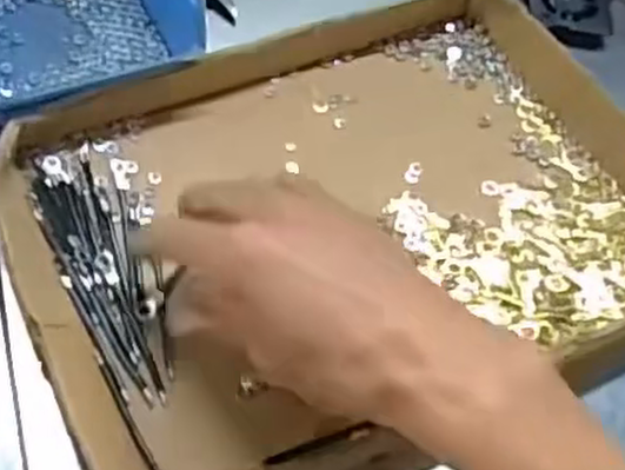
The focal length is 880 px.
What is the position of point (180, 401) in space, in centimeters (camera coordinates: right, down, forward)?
(-6.0, 7.4, 40.2)

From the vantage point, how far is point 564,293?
46.6 centimetres

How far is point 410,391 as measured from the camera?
0.322 meters

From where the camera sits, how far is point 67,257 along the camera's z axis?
0.421 m

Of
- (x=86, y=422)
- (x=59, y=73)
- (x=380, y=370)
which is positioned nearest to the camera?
(x=380, y=370)

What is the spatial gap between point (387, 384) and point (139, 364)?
13.4 cm

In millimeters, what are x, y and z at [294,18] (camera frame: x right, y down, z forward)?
(-11, -136, 550)

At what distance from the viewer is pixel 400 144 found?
50.7 centimetres

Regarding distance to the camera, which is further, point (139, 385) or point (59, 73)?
point (59, 73)

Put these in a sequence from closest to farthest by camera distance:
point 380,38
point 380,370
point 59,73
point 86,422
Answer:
point 380,370
point 86,422
point 59,73
point 380,38

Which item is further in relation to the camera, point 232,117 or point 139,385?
point 232,117

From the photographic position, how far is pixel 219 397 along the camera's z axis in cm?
40.6

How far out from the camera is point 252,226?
34.6 cm

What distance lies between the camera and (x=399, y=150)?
1.655 feet

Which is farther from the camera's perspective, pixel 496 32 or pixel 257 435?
pixel 496 32

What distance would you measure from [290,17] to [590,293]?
0.240m

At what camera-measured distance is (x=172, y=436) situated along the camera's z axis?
39.2 cm

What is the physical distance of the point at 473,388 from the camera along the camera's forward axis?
323 millimetres

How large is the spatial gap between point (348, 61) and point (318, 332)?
255 mm

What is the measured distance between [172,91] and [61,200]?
3.51 inches

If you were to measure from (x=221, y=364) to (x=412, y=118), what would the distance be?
0.633 feet

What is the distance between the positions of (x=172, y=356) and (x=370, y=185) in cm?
14.7

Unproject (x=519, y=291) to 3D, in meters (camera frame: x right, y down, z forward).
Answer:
(0.103, 0.027, 0.461)
